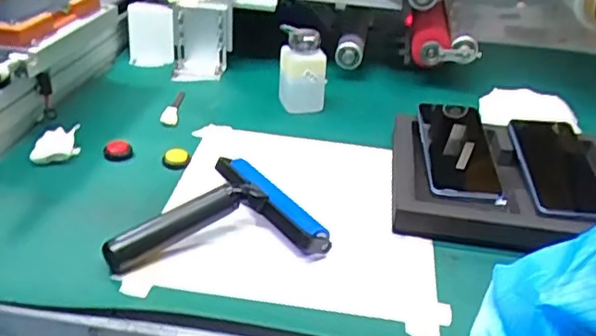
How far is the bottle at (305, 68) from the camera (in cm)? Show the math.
Opposite edges: (303, 28), (302, 114)
Actual span ≈ 12.5 cm
Apparent span = √((303 − 302)² + (114 − 28)²) = 86 px
Focal length ≈ 610 px
Distance from the camera = focal length × actual span ÷ apparent span = 610 × 12.5 ÷ 86 = 88.7 cm
